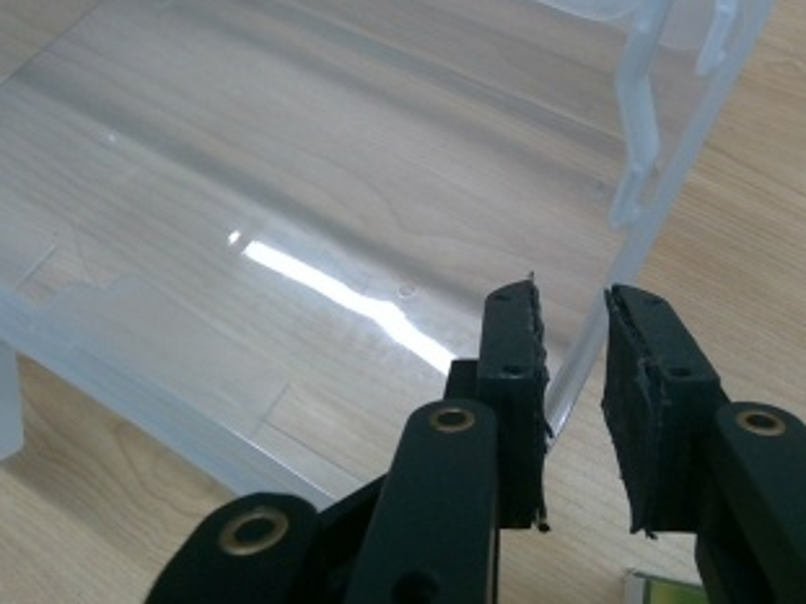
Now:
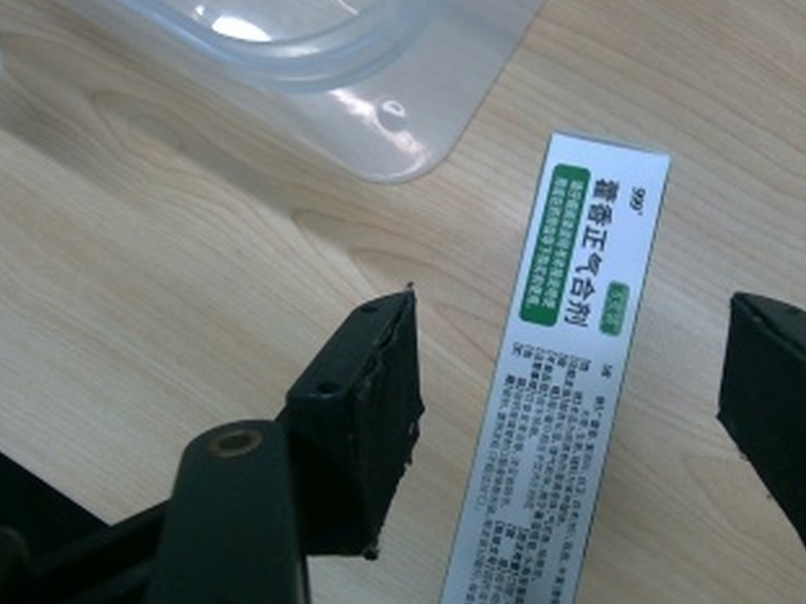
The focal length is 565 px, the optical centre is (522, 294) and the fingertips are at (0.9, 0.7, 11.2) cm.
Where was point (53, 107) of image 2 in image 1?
[70, 442]
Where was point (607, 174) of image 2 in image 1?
out of view
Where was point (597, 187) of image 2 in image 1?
out of view
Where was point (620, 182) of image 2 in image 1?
out of view
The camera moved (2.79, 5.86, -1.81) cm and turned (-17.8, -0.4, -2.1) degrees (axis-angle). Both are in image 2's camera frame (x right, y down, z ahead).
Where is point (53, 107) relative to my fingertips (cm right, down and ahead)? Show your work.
Match in image 1: (70, 442)
Lens distortion: small
Corrected for the turn = (70, 442) rotated by (17.8, 0.4, 2.1) degrees = (87, 247)
Parallax in y = 247 − 107 = 140 px
Pixels from centre = 247 − 294 = -47 px
Depth = (focal length × move down − pixels from centre × move ahead) ÷ parallax = (565 × 5.86 − (-47) × (-1.81)) ÷ 140 = (3310.9 − 85.07) ÷ 140 = 3225.83 ÷ 140 = 23.0 cm
Right of the camera ≈ -19.3 cm
Down from the camera ≈ -7.7 cm
From the fingertips = (right, down, depth) − fingertips = (-19.3, -7.7, 23.0) − (0.9, 0.7, 11.2) = (-20.2, -8.4, 11.8) cm
Is that point where the fingertips would close? no
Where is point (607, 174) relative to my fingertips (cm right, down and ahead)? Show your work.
Match in image 1: out of view, so can't triangulate
Estimated depth ≈ 12.4 cm
Right of the camera = (x − centre x) × depth ÷ focal length = (607 − 522) × 12.4 ÷ 565 = 1.9 cm
Down from the camera = (y − centre y) × depth ÷ focal length = (174 − 294) × 12.4 ÷ 565 = -2.6 cm
From the fingertips = (right, down, depth) − fingertips = (1.9, -2.6, 12.4) − (0.9, 0.7, 11.2) = (1.0, -3.3, 1.2) cm
Is that point where the fingertips would close? no
